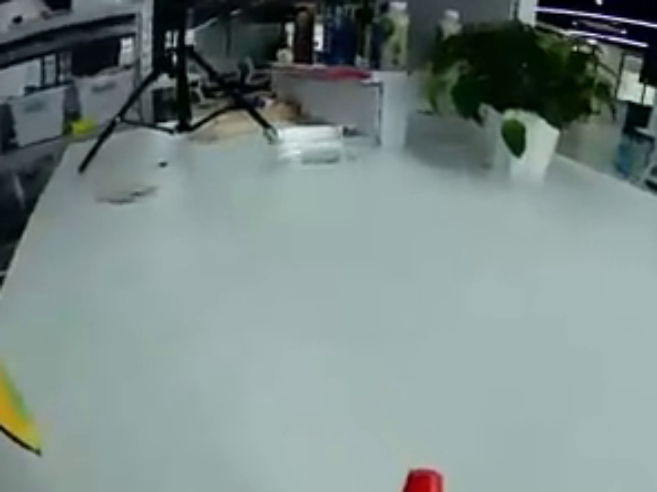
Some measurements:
Question: Give the depth of the potted plant at (522, 79) relative to the camera. I need it in cm. Roughly is fine.
Answer: About 70 cm.

Question: Please identify which of pixel (466, 185) and pixel (491, 303) is nearest the camera.
Answer: Pixel (491, 303).

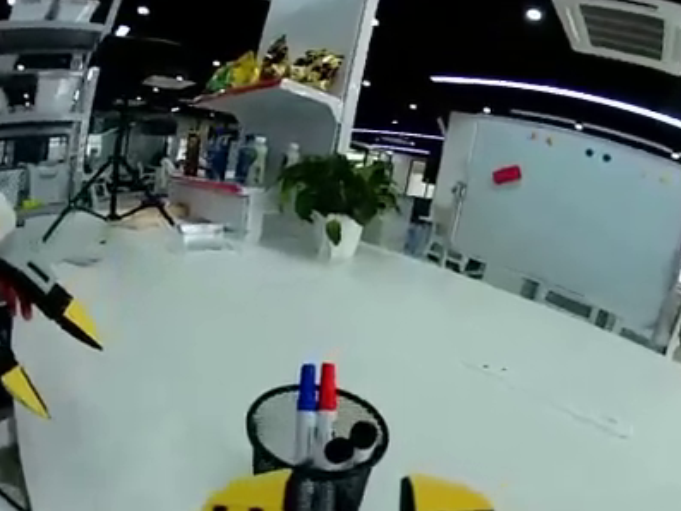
Question: Give the depth of the blue marker at (306, 400) relative to the camera. I need it in cm. Roughly is fine.
Answer: About 23 cm.

Question: Please identify which of the potted plant at (337, 198) and pixel (522, 264) is nearest the camera.
Answer: The potted plant at (337, 198).

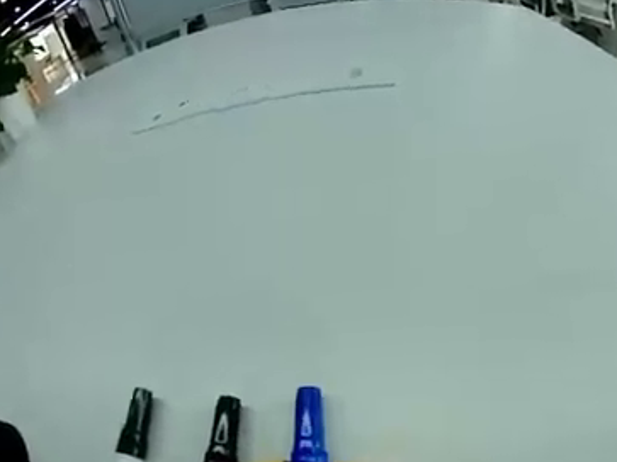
Question: Give the depth of the blue-capped marker at (308, 430) relative to the camera. I need it in cm. Roughly is fine.
Answer: About 11 cm.

Question: Please identify which of pixel (468, 240) and the ruler-like strip at (262, 99) is nearest the camera.
Answer: Pixel (468, 240).

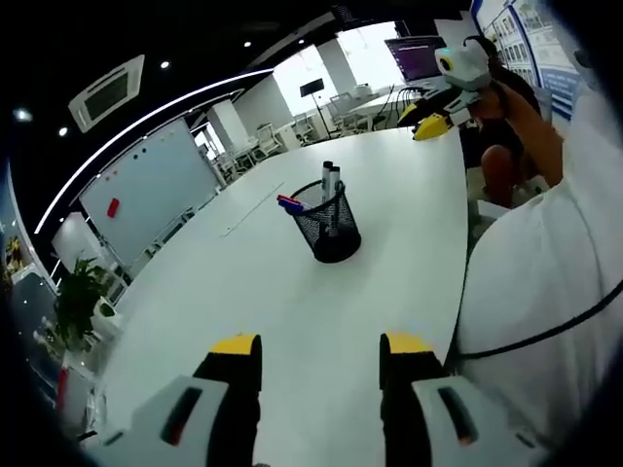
Question: Give the depth of the whiteboard at (146, 190) relative to the camera. I need it in cm. Roughly is fine.
Answer: About 91 cm.

Question: Please identify which of pixel (163, 358) and pixel (221, 103) is nearest the camera.
Answer: Pixel (163, 358).

